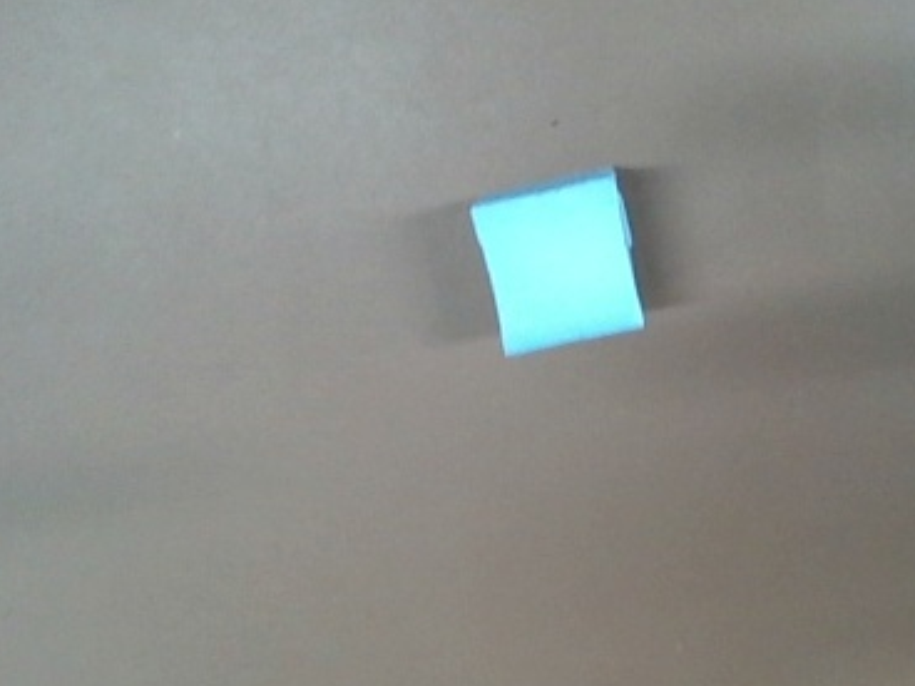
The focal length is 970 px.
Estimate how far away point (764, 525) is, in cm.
48.7
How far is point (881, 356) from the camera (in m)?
0.458
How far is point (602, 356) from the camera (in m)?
0.458
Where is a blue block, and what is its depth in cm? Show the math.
Location: (555, 242)
Edge pixels: (542, 185), (576, 338)
Apparent size = sqrt((576 - 542)^2 + (338 - 185)^2) = 157 px
True size ≈ 6.2 cm
Distance from the camera = focal length * true size / apparent size = 970 * 6.2 / 157 = 38.3 cm
